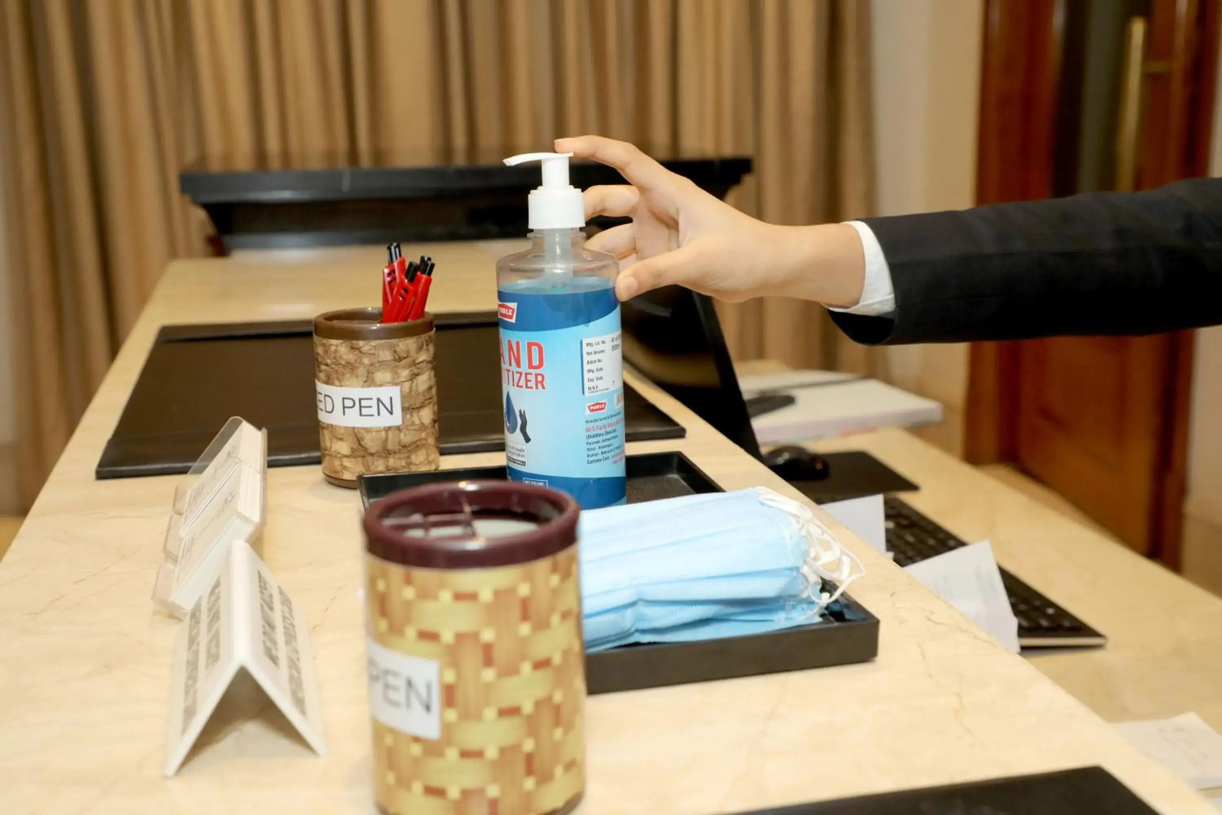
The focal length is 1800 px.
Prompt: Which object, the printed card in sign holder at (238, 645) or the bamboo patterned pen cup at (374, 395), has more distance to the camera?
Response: Farther: the bamboo patterned pen cup

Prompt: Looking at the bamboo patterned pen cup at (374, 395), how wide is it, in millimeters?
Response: Looks like 81 mm.

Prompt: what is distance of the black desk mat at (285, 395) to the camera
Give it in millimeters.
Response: I'd estimate 1467 mm.

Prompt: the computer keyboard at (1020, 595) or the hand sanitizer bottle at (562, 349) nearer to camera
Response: The hand sanitizer bottle is nearer.

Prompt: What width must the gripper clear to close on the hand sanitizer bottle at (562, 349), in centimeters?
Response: 7.3 cm, roughly.

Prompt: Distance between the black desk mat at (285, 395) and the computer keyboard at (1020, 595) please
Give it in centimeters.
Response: 60.4 cm or so.

